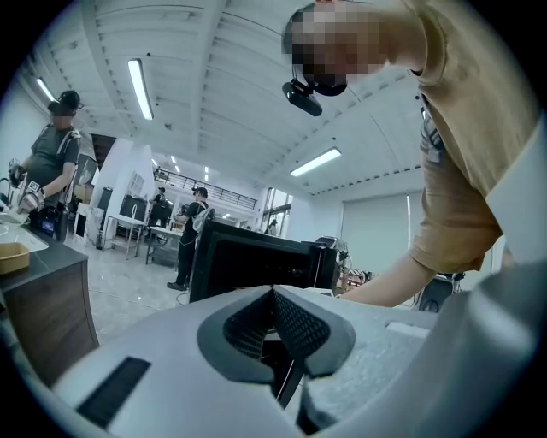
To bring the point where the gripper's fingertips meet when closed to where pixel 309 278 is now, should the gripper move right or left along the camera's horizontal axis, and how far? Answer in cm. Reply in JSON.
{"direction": "right", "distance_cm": 12.7}

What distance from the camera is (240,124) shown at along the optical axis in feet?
6.506

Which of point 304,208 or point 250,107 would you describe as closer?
point 250,107

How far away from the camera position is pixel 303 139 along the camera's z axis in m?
2.118

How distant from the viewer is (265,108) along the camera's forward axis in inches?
63.08

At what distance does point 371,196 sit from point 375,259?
1569 millimetres

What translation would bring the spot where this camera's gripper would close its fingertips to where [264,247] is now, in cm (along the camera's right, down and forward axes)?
(-2.9, 2.3, 22.5)

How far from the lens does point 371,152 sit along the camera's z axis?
6.303 ft

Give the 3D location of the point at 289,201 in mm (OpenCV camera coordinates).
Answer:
(667, -679, 5020)

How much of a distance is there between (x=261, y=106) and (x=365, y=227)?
348.8 cm

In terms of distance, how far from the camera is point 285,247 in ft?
1.217

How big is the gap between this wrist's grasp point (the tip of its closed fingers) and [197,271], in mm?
218

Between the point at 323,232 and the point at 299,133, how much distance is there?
9.222 feet

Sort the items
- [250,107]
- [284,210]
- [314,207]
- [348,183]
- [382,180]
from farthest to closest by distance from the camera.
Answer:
[284,210]
[314,207]
[348,183]
[382,180]
[250,107]

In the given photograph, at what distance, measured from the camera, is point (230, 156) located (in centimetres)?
301.1

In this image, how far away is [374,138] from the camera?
1.591 meters

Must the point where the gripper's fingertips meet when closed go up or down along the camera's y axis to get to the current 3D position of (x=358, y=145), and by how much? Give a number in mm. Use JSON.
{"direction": "up", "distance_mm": 1355}

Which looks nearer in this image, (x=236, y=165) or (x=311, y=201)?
(x=236, y=165)

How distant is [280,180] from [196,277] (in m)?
3.733

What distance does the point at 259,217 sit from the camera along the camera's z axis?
5286 mm

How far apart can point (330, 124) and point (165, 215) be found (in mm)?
4027

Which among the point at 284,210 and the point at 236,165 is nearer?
the point at 236,165

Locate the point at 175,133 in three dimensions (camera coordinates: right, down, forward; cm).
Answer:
(-220.7, -194.1, 222.4)

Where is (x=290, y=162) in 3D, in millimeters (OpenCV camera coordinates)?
(413, -1296, 2846)

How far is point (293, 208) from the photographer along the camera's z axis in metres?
5.052

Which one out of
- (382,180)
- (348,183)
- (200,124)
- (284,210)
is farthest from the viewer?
(284,210)

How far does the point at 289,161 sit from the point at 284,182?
110.3 centimetres
